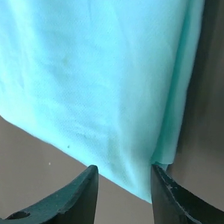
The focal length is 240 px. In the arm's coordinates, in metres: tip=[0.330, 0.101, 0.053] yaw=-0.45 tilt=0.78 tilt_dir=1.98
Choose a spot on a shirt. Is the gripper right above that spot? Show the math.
Shirt: pixel (88, 81)
Spot straight below the gripper: (134, 162)
Error right in the image ~ -0.040 m
Error up in the image ~ 0.049 m
Image right, in the arm's axes = (cos(yaw), sin(yaw)) = (cos(-0.45), sin(-0.45)) = (0.900, -0.435)
Image up, in the arm's axes = (-sin(yaw), cos(yaw)) = (0.435, 0.900)
Move = error right * image right + error up * image up = -0.040 * (0.900, -0.435) + 0.049 * (0.435, 0.900) = (-0.015, 0.061) m
Goal = tip + move = (0.330, 0.101) + (-0.015, 0.061) = (0.315, 0.162) m
Distance to move = sqrt((-0.015)**2 + 0.061**2) = 0.063 m
Lined up (within 0.02 m)? 0.063 >= 0.02, so no
